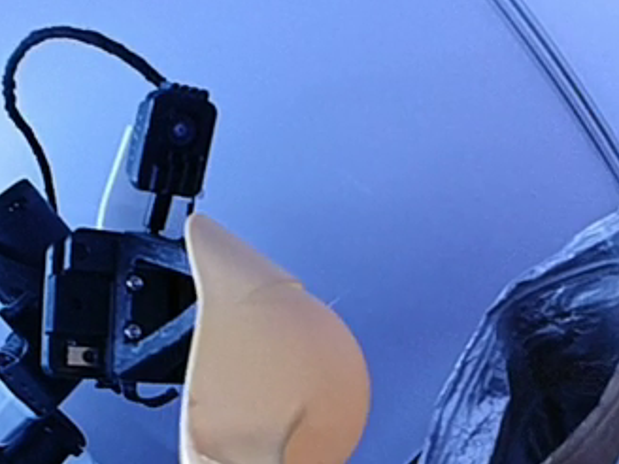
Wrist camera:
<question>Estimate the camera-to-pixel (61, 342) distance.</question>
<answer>0.272 m.</answer>
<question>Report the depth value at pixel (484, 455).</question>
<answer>0.246 m.</answer>
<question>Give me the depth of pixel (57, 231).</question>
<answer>0.340 m.</answer>
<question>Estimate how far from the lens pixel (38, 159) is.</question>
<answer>0.695 m.</answer>
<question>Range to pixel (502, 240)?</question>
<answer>0.875 m.</answer>
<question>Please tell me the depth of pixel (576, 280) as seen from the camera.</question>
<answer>0.284 m.</answer>
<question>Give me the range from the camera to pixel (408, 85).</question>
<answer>0.831 m.</answer>
